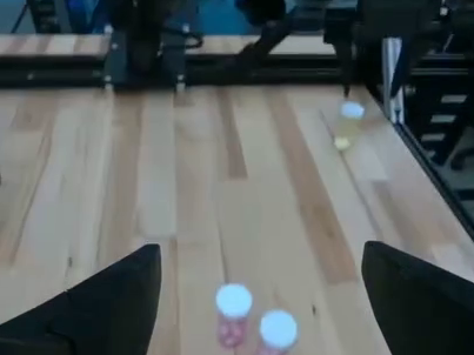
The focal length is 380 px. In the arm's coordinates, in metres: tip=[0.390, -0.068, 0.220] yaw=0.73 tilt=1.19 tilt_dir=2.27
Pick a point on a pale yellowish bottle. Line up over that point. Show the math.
Pale yellowish bottle: at (347, 129)
Going straight down, the gripper lands: below the image
Gap right in the image ≈ 0.155 m
Gap up in the image ≈ 0.354 m
Image right, in the arm's axes = (cos(yaw), sin(yaw)) = (cos(0.73), sin(0.73)) = (0.745, 0.667)
Image up, in the arm's axes = (-sin(yaw), cos(yaw)) = (-0.667, 0.745)
Move = gap right × image right + gap up × image up = 0.155 × (0.745, 0.667) + 0.354 × (-0.667, 0.745) = (-0.121, 0.367) m
New position = tip + move = (0.390, -0.068) + (-0.121, 0.367) = (0.269, 0.299) m
Length of the move = √((-0.121)² + 0.367²) = 0.386 m
Lined up to begin with (within 0.02 m)? 0.386 ≥ 0.02, so no
